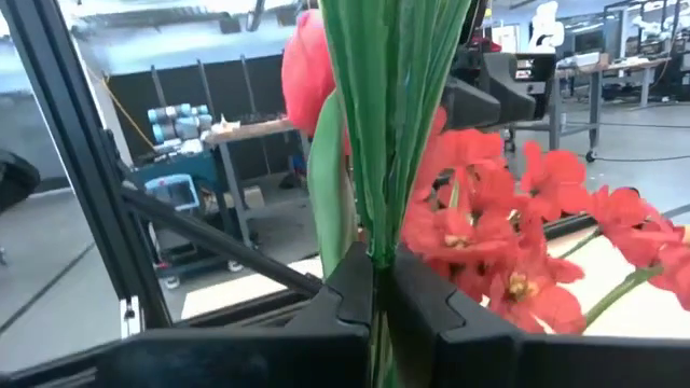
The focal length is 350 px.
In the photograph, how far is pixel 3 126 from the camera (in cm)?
349.9

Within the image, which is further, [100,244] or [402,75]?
[100,244]

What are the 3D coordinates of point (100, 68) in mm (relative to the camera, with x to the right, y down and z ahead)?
(-2430, -1267, 3405)

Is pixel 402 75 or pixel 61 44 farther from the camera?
pixel 61 44

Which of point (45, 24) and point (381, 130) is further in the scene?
point (45, 24)

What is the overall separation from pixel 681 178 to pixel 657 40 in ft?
9.903

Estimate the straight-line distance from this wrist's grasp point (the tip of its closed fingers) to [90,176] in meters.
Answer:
0.363

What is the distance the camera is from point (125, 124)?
3.116 m

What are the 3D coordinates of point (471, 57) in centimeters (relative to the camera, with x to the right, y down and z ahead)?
(10.0, -11.0, 27.3)

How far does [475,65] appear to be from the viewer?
26.8 centimetres

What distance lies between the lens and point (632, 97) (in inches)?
192.21

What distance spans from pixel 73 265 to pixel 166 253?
47.51 inches

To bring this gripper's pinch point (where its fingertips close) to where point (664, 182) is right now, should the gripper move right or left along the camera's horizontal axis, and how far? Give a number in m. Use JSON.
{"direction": "right", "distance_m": 2.526}

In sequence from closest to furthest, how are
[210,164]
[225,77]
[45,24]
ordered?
[45,24] → [210,164] → [225,77]

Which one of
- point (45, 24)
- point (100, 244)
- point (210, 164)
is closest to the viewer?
point (45, 24)

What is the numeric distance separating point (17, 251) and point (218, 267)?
92.06 inches

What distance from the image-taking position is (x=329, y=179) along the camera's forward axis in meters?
0.106

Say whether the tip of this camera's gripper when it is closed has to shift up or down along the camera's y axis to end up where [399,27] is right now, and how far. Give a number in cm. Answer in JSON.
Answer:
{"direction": "up", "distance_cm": 5.6}

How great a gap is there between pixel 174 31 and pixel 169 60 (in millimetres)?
301

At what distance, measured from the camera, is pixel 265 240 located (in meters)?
2.571

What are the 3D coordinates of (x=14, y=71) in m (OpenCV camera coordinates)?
(-3.295, -1.238, 3.422)

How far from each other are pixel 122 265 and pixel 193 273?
2.137 m

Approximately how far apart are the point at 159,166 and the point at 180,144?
185 mm

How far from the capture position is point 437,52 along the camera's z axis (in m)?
0.083

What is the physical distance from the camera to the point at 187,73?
3.471 m

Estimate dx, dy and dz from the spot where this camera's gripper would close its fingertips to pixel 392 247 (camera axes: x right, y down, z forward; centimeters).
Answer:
(0.2, -0.5, -1.8)

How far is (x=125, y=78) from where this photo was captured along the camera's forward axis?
3.177 m
